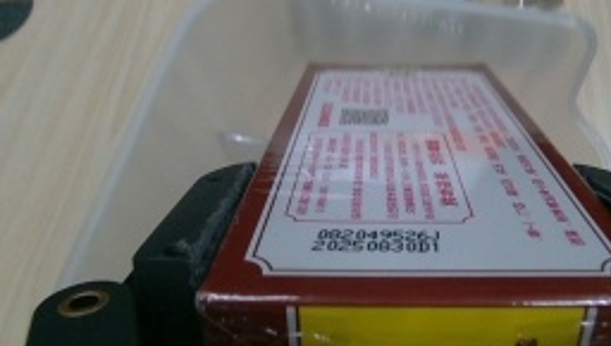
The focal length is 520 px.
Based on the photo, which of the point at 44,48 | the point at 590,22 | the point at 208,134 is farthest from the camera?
the point at 44,48

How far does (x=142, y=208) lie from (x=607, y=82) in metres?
0.221

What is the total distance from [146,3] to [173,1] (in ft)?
0.045

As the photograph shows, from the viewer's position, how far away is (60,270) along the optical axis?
22.8cm

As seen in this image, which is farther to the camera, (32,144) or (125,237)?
(32,144)

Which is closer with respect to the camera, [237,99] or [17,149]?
[237,99]

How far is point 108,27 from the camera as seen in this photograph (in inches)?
11.15

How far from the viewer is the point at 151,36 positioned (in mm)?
278

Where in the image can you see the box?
(435, 204)

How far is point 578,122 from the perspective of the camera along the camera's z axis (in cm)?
23.2

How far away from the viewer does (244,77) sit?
0.190 meters

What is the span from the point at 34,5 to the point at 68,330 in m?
0.280

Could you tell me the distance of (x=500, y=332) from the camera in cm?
6.1

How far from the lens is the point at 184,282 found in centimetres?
6.7

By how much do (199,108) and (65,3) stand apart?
0.549 feet

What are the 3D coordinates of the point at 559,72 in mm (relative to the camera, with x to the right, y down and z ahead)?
(123, -49, 237)

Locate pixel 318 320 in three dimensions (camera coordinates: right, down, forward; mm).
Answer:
(2, 18, 63)

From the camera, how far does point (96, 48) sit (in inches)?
10.93
